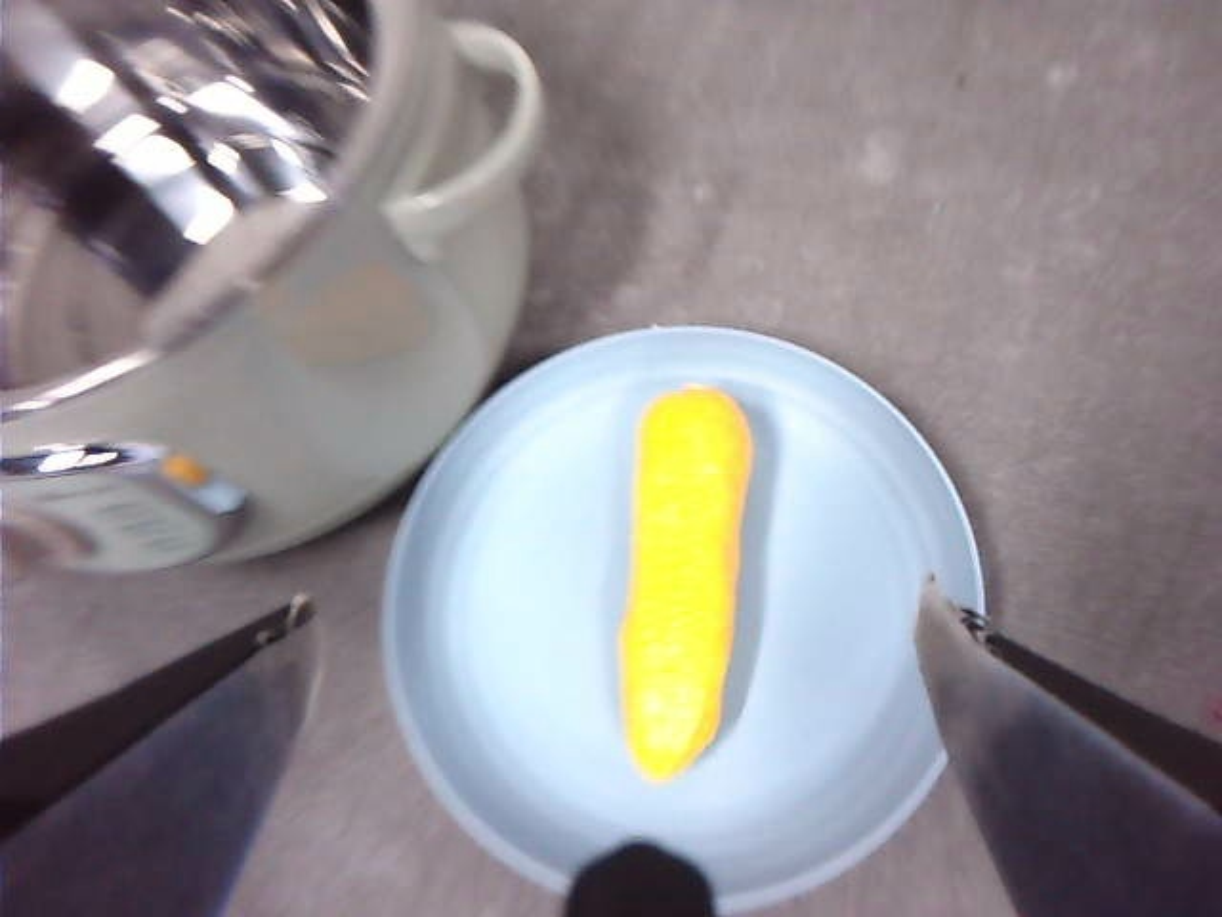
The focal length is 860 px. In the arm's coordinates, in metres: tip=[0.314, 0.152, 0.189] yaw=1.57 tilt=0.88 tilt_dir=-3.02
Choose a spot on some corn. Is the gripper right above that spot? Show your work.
Corn: at (684, 575)
Spot straight below the gripper: (697, 783)
Gap right in the image ≈ 0.000 m
Gap up in the image ≈ 0.056 m
Image right, in the arm's axes = (cos(yaw), sin(yaw)) = (cos(1.57), sin(1.57)) = (0.001, 1.000)
Image up, in the arm's axes = (-sin(yaw), cos(yaw)) = (-1.000, 0.001)
Move = gap right · image right + gap up · image up = 0.000 · (0.001, 1.000) + 0.056 · (-1.000, 0.001) = (-0.056, 0.000) m
New position = tip + move = (0.314, 0.152) + (-0.056, 0.000) = (0.258, 0.152) m
Length of the move = √((-0.056)² + 0.000²) = 0.056 m
Lined up (within 0.02 m)? 0.056 ≥ 0.02, so no
